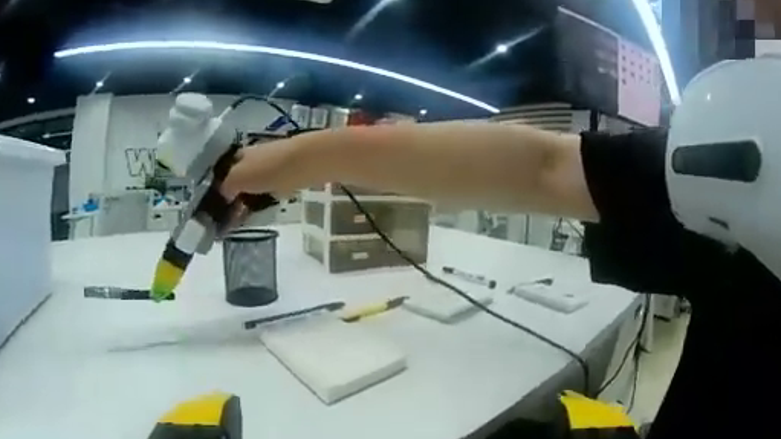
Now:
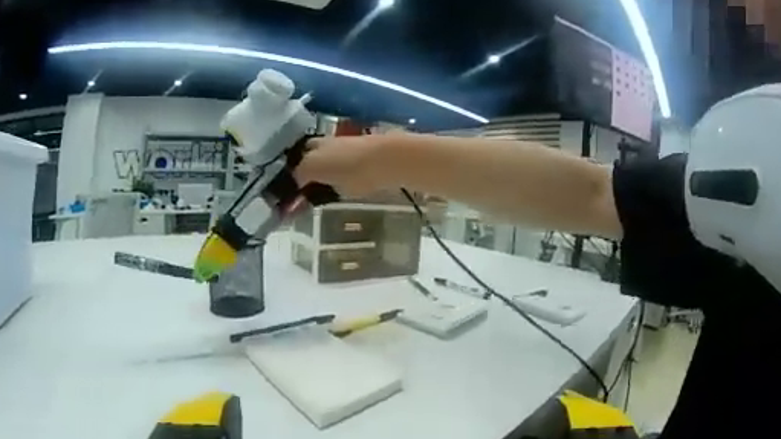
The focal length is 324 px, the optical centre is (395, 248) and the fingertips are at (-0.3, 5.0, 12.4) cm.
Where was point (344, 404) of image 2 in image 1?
[350, 382]
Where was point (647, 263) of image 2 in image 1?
[624, 249]
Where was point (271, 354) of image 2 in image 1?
[283, 338]
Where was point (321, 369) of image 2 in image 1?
[330, 351]
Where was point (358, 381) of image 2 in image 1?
[364, 362]
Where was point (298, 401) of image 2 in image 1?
[308, 380]
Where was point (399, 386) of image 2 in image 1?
[404, 365]
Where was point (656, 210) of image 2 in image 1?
[631, 191]
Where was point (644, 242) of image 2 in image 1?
[620, 226]
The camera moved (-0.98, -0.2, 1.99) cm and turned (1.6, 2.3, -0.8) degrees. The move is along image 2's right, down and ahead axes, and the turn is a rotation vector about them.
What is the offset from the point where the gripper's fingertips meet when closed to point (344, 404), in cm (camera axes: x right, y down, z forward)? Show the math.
Match in image 1: (350, 382)
Lens distortion: too large to triangulate
Depth ~ 21.5 cm
Right of the camera ~ -3.8 cm
Down from the camera ~ 11.4 cm
From the fingertips = (right, down, depth) - fingertips = (-3.8, 11.4, 21.5) - (-0.3, 5.0, 12.4) = (-3.5, 6.4, 9.1) cm
Would the fingertips close on that exact spot? no
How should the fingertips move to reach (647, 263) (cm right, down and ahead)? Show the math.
Match in image 1: (624, 249)
Lens distortion: too large to triangulate
Depth ~ 22.2 cm
Right of the camera ~ 22.2 cm
Down from the camera ~ 1.4 cm
From the fingertips = (right, down, depth) - fingertips = (22.2, 1.4, 22.2) - (-0.3, 5.0, 12.4) = (22.5, -3.6, 9.8) cm
Would the fingertips close on that exact spot? no
